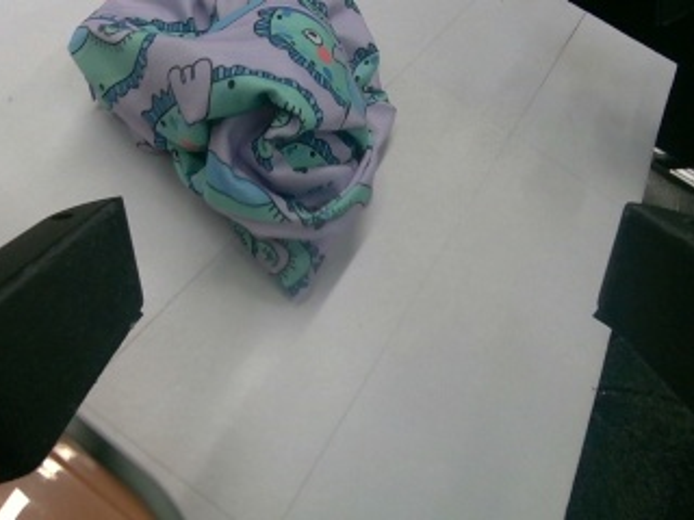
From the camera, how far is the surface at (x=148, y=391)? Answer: I'd say 18.4 centimetres.
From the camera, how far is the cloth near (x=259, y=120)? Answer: I'd say 17.5 centimetres.
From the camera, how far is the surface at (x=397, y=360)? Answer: I'd say 22.5 centimetres.
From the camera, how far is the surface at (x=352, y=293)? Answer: I'd say 23.6 centimetres.
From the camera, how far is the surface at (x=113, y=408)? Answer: I'd say 17.7 centimetres.
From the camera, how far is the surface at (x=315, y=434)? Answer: I'd say 19.5 centimetres.
